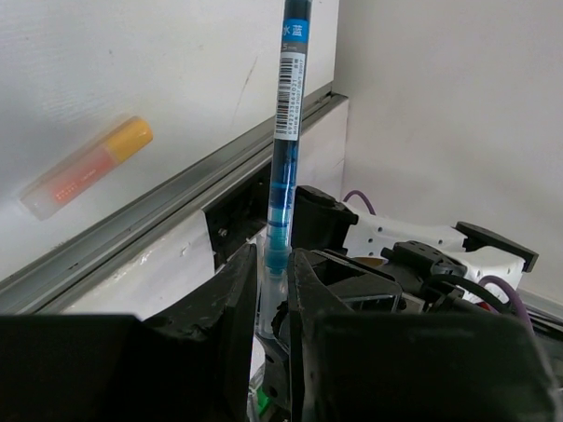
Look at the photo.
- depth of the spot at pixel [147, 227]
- From the viewpoint of this photo, the spot at pixel [147, 227] is 40.4 cm away.
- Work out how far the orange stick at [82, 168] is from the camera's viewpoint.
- Seen from the camera, the orange stick at [82, 168] lies at a depth of 29.7 cm.
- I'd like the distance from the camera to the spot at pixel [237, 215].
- The spot at pixel [237, 215] is at a depth of 51.4 cm.
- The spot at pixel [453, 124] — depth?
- Looking through the camera, the spot at pixel [453, 124] is about 60.9 cm away.
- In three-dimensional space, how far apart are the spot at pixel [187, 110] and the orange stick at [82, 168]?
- Between the spot at pixel [187, 110] and the orange stick at [82, 168], the distance is 12.8 cm.
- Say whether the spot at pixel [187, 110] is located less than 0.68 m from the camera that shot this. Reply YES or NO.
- YES
